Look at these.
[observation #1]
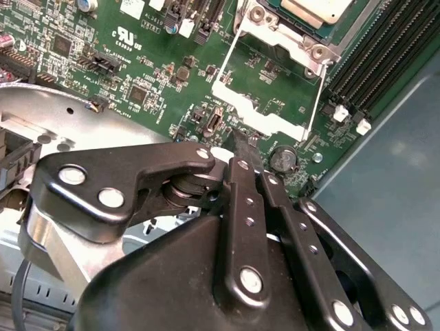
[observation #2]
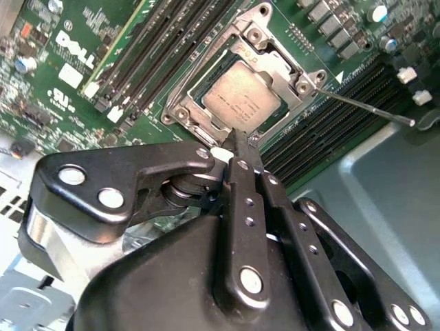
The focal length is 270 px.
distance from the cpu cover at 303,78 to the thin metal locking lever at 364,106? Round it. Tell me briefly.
Around 5 centimetres, point to point.

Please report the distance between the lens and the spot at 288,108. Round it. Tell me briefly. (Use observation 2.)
It's about 18 centimetres away.

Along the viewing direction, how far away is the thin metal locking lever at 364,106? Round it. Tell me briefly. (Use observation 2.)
Roughly 14 centimetres from the viewpoint.

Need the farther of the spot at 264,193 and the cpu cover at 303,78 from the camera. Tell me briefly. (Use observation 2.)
The farther one is the cpu cover at 303,78.

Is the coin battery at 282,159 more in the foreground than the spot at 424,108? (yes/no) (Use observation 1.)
No.

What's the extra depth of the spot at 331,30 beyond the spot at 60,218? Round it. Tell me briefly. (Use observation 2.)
The spot at 331,30 is farther by 9 centimetres.

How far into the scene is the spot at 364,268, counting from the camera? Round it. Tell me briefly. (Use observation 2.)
It's roughly 9 centimetres from the lens.

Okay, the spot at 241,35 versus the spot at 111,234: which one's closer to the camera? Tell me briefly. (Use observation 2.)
Looks like the spot at 111,234.

